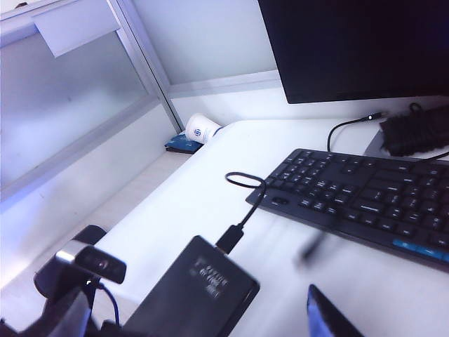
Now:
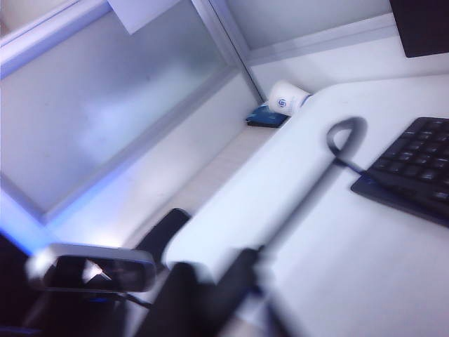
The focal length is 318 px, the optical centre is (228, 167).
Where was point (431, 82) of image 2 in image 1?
[308, 124]
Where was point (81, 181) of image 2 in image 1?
out of view
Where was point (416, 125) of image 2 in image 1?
[294, 154]
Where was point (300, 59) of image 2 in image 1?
[213, 97]
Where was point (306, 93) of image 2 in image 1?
[218, 126]
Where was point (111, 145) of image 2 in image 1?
[25, 161]
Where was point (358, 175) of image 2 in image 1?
[252, 190]
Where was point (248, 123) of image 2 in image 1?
[166, 149]
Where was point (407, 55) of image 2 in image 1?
[288, 102]
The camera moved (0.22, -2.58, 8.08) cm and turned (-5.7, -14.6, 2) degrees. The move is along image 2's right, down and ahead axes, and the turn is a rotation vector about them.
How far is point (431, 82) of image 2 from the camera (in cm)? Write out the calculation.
Match in image 1: (308, 124)
Lens distortion: small
Without the rotation = (308, 124) rotated by (5.7, 14.6, -2) degrees = (403, 80)
Parallax in x = 403 − 431 = -28 px
Pixels from centre = 403 − 228 = 175 px
Depth = (focal length × move right − pixels from centre × move ahead) / parallax = (318 × 0.22 − 175 × 8.08) / (-28) = (69.96 − 1414) / (-28) = -1344.04 / (-28) = 48.0 cm
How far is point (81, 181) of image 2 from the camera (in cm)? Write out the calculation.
Match in image 1: out of view, so can't triangulate
Depth by eye ≈ 66.6 cm
